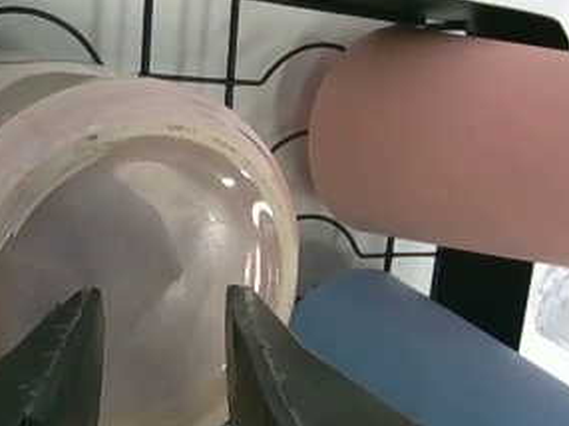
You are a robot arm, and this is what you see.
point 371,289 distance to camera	0.330 meters
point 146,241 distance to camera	0.152 meters
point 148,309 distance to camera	0.156 meters
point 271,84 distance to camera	0.306 meters
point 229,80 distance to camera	0.292 meters
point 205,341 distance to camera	0.164 meters
